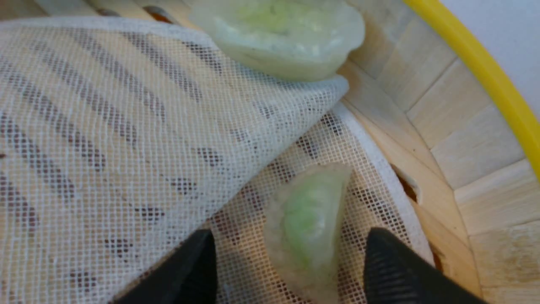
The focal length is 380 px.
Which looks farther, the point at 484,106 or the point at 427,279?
the point at 484,106

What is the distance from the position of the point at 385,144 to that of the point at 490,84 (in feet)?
0.165

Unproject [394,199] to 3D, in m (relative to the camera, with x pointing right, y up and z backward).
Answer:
(0.044, -0.015, -0.145)

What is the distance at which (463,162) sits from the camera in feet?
0.451

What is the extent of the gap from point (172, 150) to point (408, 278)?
8.6cm

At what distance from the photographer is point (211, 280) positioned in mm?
109

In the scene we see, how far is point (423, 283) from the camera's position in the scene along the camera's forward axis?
0.083 meters

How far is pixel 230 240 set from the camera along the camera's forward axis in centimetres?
13.0

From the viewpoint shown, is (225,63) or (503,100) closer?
(503,100)

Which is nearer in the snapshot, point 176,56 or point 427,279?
point 427,279

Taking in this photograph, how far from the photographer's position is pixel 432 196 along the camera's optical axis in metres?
0.149

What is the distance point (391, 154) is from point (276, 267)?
2.58 inches

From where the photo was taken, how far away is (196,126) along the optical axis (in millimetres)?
139

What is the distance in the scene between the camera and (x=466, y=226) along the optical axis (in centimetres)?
14.5

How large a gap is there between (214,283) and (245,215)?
0.028m

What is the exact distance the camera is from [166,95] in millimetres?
144

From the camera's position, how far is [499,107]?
0.366 ft

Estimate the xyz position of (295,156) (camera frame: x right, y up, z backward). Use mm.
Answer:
(7, 1, -148)

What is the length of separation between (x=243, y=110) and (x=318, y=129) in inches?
1.22

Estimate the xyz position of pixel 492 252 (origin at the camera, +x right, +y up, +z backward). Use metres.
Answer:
(0.074, -0.032, -0.133)
